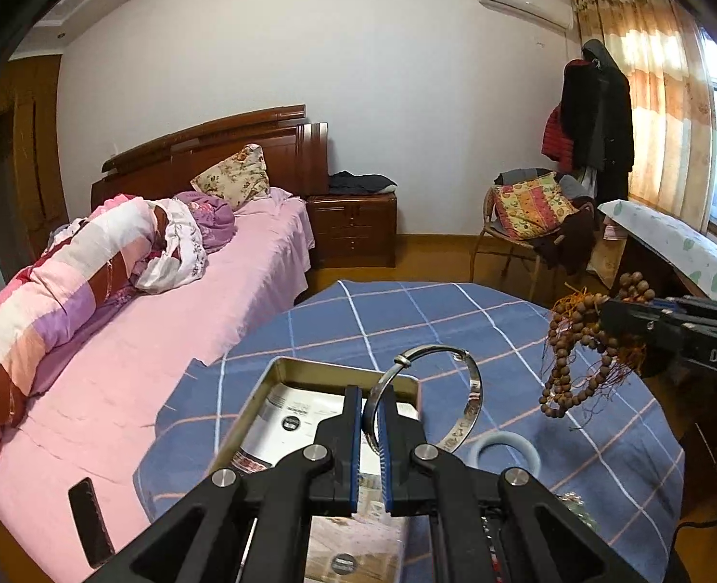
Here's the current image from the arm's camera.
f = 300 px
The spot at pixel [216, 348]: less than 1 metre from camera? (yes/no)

yes

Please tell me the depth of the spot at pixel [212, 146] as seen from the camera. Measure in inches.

63.6

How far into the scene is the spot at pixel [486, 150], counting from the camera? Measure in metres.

1.884

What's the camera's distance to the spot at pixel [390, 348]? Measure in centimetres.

35.4

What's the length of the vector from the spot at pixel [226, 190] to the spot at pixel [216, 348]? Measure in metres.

1.209

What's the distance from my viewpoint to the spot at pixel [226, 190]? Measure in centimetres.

148.1

